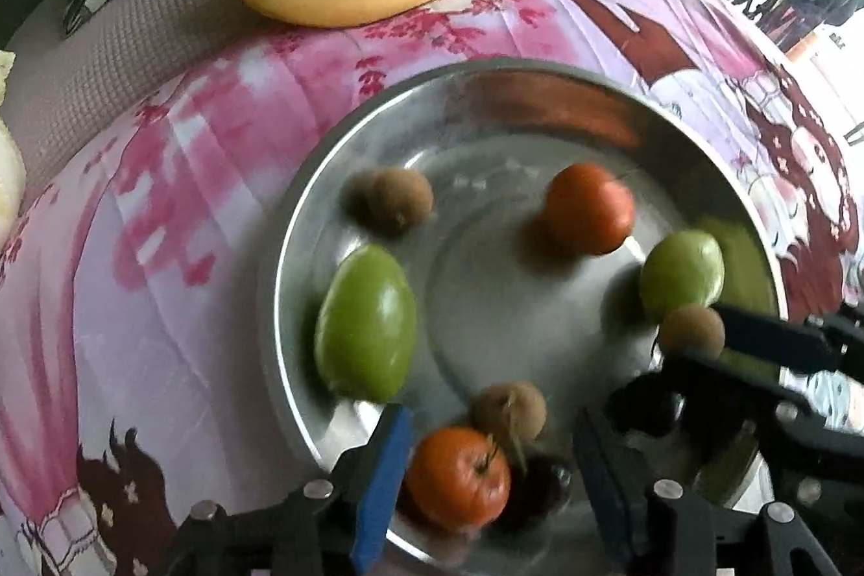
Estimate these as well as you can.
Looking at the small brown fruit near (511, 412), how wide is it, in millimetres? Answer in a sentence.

Width-wise, the small brown fruit near (511, 412) comes in at 28 mm.

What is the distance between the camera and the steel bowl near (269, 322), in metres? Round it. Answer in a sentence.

From the lens, the steel bowl near (269, 322) is about 0.12 m away.

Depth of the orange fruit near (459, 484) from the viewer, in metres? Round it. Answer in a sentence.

In camera coordinates, the orange fruit near (459, 484) has a depth of 0.12 m.

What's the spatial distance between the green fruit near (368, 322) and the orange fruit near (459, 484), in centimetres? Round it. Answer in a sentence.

The estimated distance from the orange fruit near (459, 484) to the green fruit near (368, 322) is 6 cm.

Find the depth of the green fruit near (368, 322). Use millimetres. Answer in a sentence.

The estimated depth of the green fruit near (368, 322) from the camera is 129 mm.

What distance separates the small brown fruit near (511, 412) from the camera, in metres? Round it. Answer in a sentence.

The depth of the small brown fruit near (511, 412) is 0.14 m.

